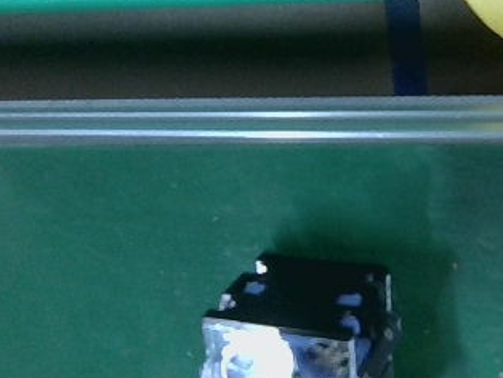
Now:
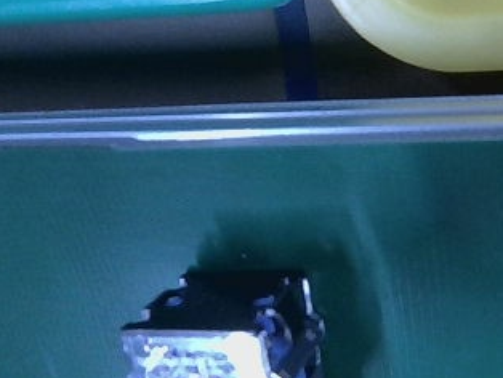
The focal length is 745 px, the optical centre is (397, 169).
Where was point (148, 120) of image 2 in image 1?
[269, 118]
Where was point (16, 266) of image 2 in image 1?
[127, 263]
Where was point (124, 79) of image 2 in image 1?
[221, 64]
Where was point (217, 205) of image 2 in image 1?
[344, 210]
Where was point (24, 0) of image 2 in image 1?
out of view
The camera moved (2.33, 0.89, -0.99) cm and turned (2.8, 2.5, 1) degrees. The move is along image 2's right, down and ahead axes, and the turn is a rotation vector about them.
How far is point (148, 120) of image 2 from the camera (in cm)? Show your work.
In image 1: (269, 118)
Lens distortion: small
Without the rotation = (269, 118) rotated by (-2.8, -2.5, -1) degrees = (235, 157)
Disparity in x = 235 − 148 = 87 px
Pixels from centre = 235 − 397 = -162 px
Depth = (focal length × move right − pixels from centre × move ahead) ÷ disparity = (745 × 2.33 − (-162) × (-0.99)) ÷ 87 = (1735.85 − 160.38) ÷ 87 = 1575.47 ÷ 87 = 18.1 cm
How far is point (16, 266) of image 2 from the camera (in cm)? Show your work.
In image 1: (127, 263)
Lens distortion: small
Without the rotation = (127, 263) rotated by (-2.8, -2.5, -1) degrees = (89, 307)
Disparity in x = 89 − 16 = 73 px
Pixels from centre = 89 − 397 = -308 px
Depth = (focal length × move right − pixels from centre × move ahead) ÷ disparity = (745 × 2.33 − (-308) × (-0.99)) ÷ 73 = (1735.85 − 304.92) ÷ 73 = 1430.93 ÷ 73 = 19.6 cm
